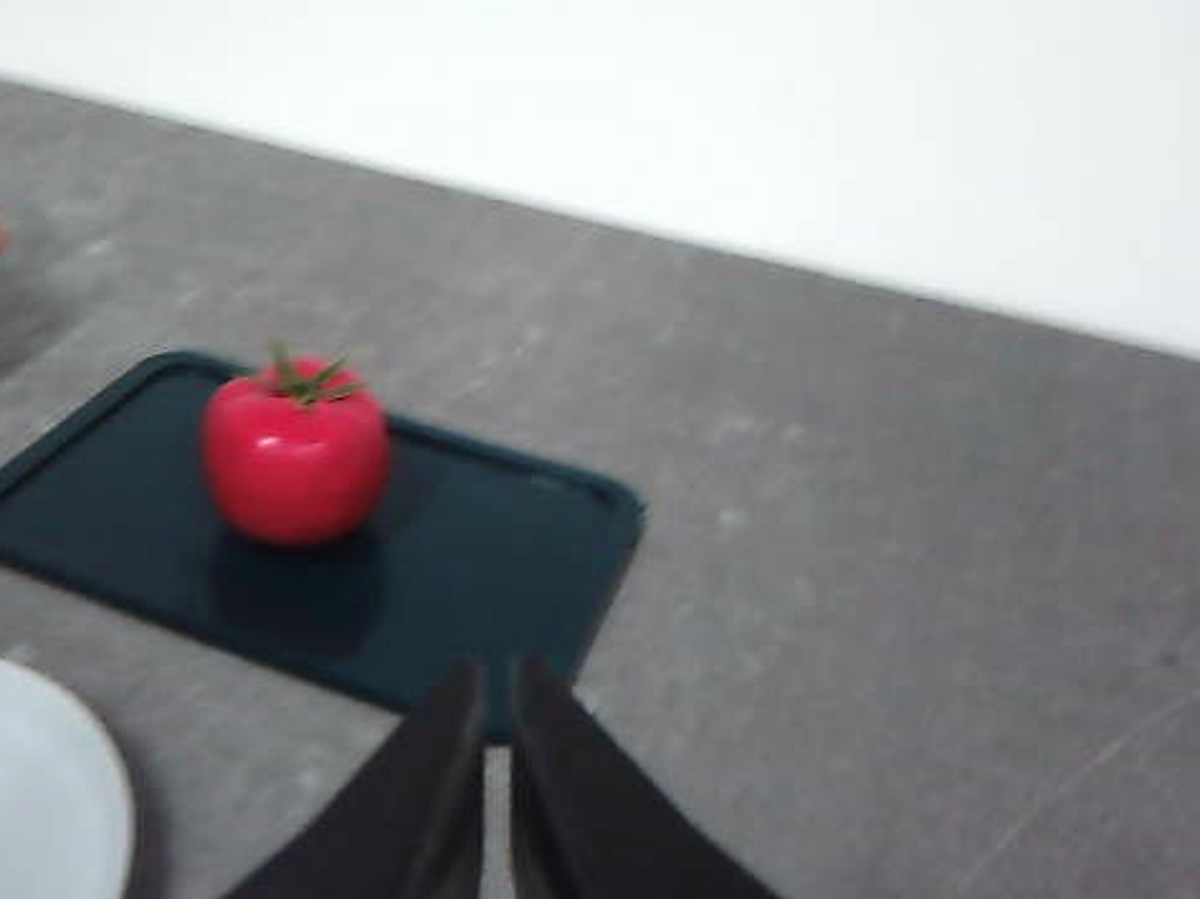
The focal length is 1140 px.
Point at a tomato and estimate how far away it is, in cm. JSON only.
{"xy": [297, 452], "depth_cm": 44.6}
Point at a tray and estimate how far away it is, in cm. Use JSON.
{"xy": [472, 550], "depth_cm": 49.4}
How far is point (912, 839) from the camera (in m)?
0.40
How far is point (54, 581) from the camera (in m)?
0.46
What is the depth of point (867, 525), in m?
0.54
